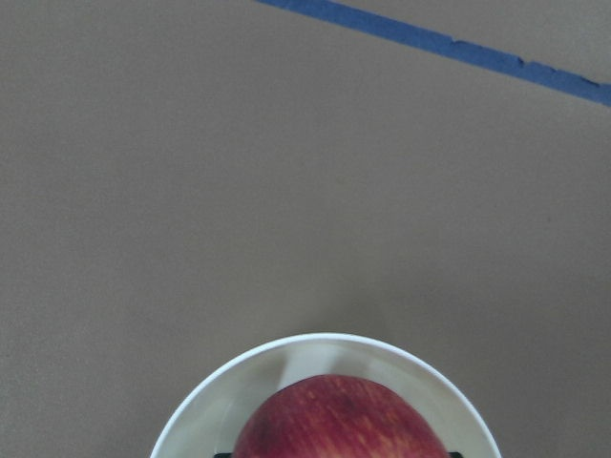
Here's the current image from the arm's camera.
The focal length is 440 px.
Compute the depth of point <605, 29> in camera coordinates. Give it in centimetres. 19.8
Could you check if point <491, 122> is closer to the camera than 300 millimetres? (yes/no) yes
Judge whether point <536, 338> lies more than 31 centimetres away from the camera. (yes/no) no
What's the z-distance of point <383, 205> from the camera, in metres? 0.194
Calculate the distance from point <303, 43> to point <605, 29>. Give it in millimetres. 137
